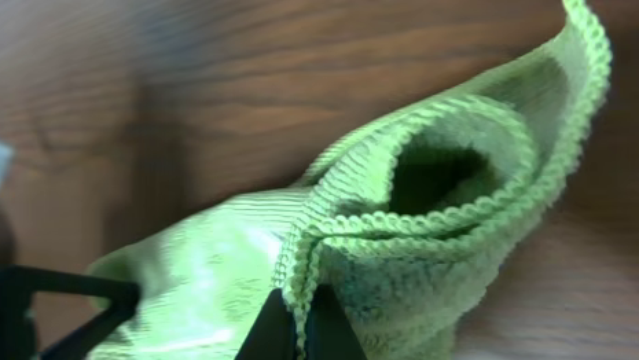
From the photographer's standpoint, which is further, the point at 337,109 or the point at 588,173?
the point at 337,109

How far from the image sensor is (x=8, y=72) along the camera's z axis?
40.7 centimetres

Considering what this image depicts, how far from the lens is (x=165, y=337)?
0.777ft

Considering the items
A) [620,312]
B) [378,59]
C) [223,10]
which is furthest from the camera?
[223,10]

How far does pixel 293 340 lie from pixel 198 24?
0.788ft

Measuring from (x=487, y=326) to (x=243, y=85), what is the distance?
0.16 meters

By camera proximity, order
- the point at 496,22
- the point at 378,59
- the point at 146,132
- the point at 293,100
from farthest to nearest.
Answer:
the point at 146,132 > the point at 293,100 > the point at 378,59 > the point at 496,22

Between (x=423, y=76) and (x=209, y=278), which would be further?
(x=209, y=278)

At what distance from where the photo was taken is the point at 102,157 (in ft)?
1.00

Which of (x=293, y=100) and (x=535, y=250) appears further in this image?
(x=293, y=100)

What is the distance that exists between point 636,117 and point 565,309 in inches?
2.64

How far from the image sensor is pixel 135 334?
0.25 meters

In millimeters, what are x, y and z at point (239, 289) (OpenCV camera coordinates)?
(-38, 52, 213)

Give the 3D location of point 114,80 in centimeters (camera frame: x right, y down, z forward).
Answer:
(-14.7, -7.2, 30.9)

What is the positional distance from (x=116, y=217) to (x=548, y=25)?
0.868 feet

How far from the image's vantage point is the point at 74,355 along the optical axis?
0.738 ft

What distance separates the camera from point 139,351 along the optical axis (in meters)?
0.25

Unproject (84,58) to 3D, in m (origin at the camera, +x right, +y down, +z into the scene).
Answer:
(-0.184, -0.095, 0.335)

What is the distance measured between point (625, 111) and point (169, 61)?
0.24m

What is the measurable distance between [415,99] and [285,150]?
69mm

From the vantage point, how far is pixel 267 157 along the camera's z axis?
22.7 centimetres

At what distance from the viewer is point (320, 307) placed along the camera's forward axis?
0.08 m

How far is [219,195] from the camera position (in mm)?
242
